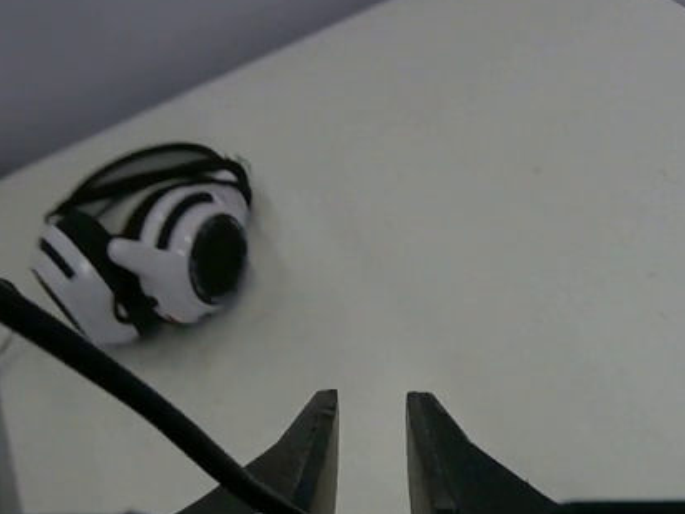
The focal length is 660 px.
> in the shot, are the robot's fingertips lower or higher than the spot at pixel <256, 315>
lower
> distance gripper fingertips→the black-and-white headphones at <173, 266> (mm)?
318 mm
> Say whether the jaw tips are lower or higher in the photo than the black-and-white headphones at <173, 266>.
lower
